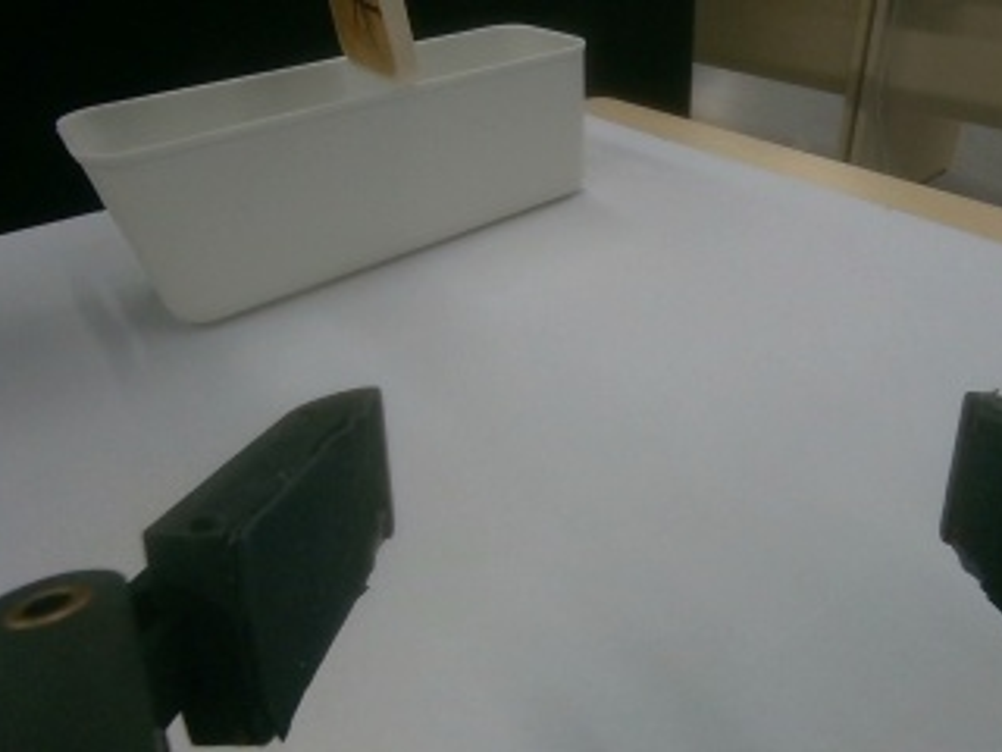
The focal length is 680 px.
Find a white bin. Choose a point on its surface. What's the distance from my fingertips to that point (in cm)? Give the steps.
Where the fingertips would meet: pixel (657, 415), depth ≈ 11.2 cm
White bin: pixel (280, 177), depth ≈ 33.6 cm
Forward = object depth - fingertip depth = 33.6 - 11.2 = 22.4 cm
Right of the fingertips ≈ -16.9 cm
Down from the fingertips ≈ -10.5 cm
Distance = √(forward² + right² + down²) = √(22.4² + (-16.9)² + (-10.5)²) = 30.0 cm
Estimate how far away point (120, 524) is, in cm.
24.9
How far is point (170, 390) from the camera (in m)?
0.312
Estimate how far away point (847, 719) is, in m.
0.182
